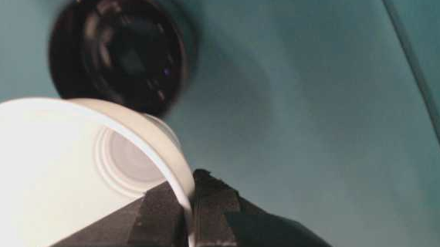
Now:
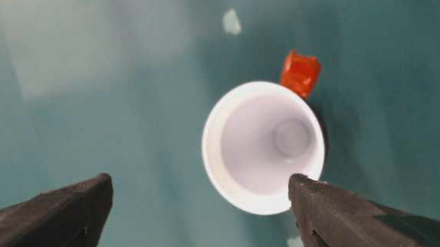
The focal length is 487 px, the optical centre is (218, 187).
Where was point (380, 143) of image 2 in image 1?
[282, 48]
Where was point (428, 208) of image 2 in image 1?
[355, 115]
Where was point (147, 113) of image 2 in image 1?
[0, 67]
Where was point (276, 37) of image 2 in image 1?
out of view
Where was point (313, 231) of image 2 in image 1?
on the gripper
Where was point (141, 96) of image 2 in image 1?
out of view
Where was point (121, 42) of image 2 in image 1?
out of view
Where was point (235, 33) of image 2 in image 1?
out of view
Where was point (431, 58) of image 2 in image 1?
out of view
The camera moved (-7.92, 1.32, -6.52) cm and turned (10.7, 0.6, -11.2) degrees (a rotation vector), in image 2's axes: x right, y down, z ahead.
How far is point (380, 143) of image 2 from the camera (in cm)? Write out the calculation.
In image 1: (282, 48)
Lens distortion: small
With the camera's turn undone = (282, 48) rotated by (-10.7, -0.6, 11.2) degrees = (291, 156)
Disparity in x = 291 - 380 = -89 px
Pixels from centre = 291 - 218 = 73 px
Depth = (focal length * move right - pixels from centre * move ahead) / disparity = (487 * (-7.92) - 73 * (-6.52)) / (-89) = (-3857.04 - (-475.96)) / (-89) = -3381.08 / (-89) = 38.0 cm
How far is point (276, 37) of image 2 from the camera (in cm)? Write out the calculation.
In image 1: out of view, so can't triangulate
Depth ~ 37.2 cm
